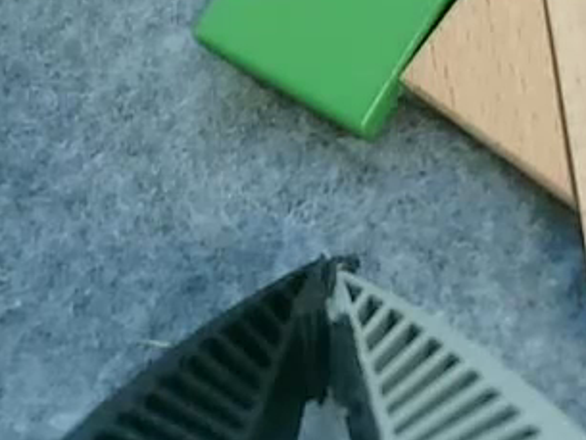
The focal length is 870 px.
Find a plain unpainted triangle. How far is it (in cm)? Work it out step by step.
Pixel: (500, 60)
Edge pixels: (402, 80), (552, 57)
Apparent size = √((552 - 402)² + (80 - 57)²) = 152 px
True size ≈ 2.4 cm
Distance from the camera = focal length × true size / apparent size = 870 × 2.4 / 152 = 13.7 cm
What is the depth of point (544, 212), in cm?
14.1
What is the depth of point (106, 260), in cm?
16.0
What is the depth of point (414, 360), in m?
0.10
